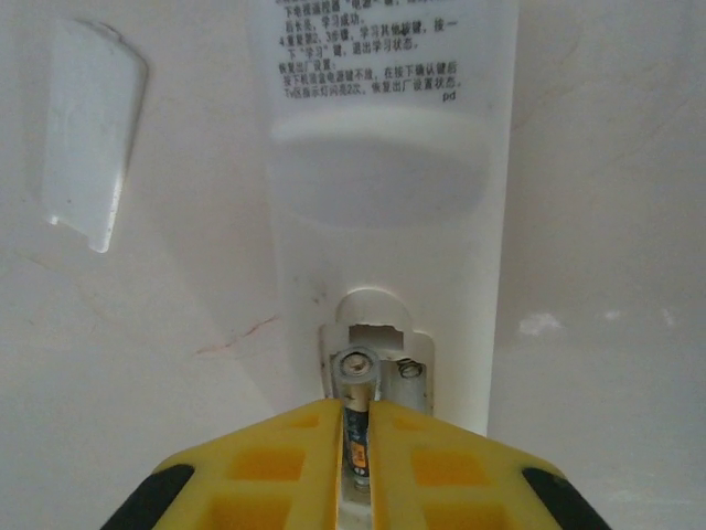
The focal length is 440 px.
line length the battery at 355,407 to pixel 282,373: 1.6 in
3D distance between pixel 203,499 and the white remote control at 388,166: 2.3 in
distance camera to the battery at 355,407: 3.6 in
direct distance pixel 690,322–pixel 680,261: 0.6 in
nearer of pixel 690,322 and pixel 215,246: Pixel 690,322
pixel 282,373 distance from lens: 5.1 in
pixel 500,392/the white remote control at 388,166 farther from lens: Pixel 500,392
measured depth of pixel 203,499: 2.2 in
